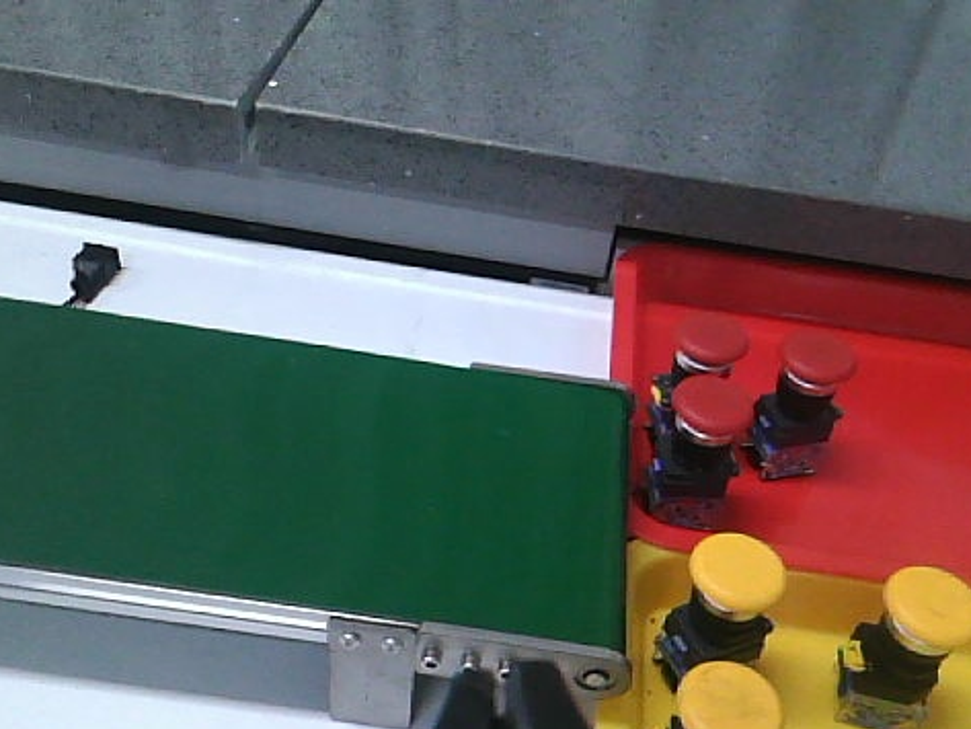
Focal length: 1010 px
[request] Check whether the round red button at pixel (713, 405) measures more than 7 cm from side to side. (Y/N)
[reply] N.
